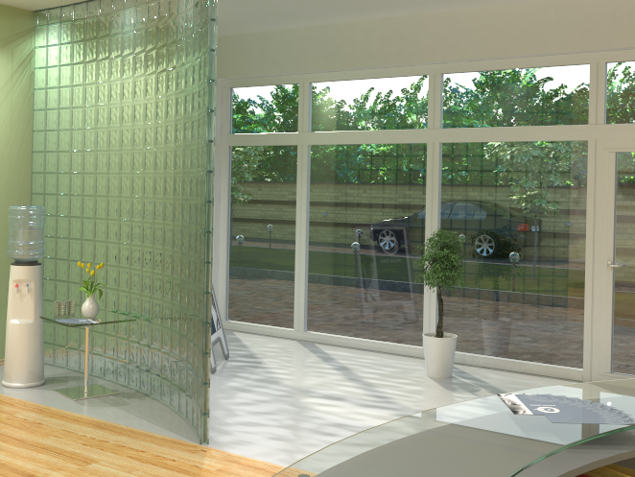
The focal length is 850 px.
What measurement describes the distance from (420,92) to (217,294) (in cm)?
353

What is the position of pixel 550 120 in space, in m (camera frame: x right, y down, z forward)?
(2.18, -1.11, 7.94)

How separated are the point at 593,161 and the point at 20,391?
5344mm

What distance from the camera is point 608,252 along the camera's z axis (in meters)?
7.66

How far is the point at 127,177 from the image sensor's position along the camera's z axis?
23.5 ft

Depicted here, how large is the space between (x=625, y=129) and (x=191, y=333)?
4.24 metres

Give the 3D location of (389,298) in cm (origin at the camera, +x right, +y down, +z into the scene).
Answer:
(76, 63, 900)

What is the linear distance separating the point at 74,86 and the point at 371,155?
315cm

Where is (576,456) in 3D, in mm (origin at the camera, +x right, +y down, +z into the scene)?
(614, 514, 2046)

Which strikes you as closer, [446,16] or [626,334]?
[626,334]

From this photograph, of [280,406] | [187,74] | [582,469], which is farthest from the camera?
[280,406]

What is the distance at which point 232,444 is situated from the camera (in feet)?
18.7

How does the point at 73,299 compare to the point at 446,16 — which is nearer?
the point at 73,299

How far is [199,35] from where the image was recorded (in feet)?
19.3

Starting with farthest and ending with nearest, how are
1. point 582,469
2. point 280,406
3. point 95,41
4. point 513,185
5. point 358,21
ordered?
point 358,21 > point 513,185 > point 95,41 > point 280,406 > point 582,469

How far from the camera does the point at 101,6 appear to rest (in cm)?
742

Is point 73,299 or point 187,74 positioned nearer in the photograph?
point 187,74

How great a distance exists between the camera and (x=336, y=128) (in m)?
9.31

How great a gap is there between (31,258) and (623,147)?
17.1 feet

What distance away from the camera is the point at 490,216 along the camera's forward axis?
8319mm

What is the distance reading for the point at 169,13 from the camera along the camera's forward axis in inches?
258

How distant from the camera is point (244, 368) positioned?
811cm

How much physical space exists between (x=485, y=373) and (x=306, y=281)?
2421 millimetres
